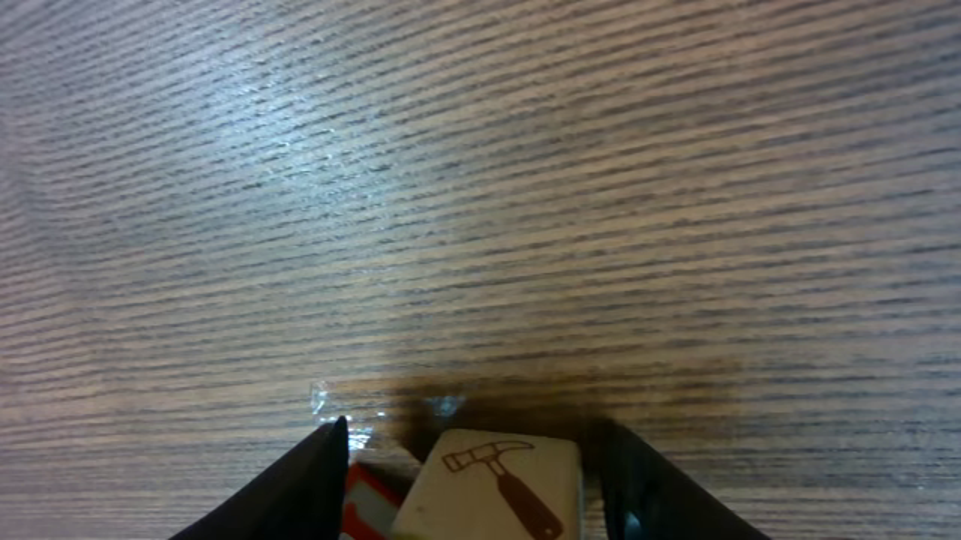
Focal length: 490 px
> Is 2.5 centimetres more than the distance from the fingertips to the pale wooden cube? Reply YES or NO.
YES
